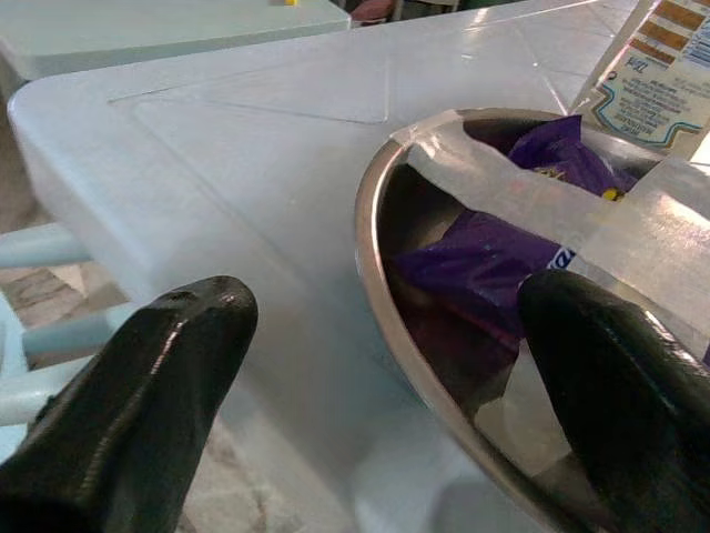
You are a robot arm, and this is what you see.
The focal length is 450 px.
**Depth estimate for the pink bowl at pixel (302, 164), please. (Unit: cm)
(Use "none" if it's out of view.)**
none

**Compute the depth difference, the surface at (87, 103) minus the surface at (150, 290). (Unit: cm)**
Around 6.3 cm.

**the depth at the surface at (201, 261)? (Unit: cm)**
Around 12.9 cm.

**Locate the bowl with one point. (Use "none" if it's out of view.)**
(373, 221)

